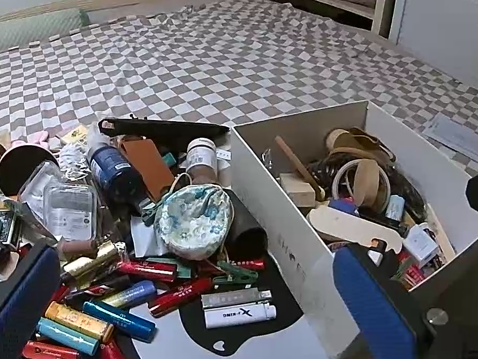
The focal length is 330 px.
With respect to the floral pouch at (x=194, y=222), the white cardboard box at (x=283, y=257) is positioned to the right in the frame.
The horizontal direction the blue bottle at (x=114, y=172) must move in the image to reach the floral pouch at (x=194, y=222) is right.
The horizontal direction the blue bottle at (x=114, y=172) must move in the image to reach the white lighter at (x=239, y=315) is right.
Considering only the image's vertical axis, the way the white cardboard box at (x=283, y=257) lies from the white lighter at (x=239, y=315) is up.
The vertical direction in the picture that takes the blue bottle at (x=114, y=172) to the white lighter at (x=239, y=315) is down.
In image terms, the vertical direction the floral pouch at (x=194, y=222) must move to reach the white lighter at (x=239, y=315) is down.
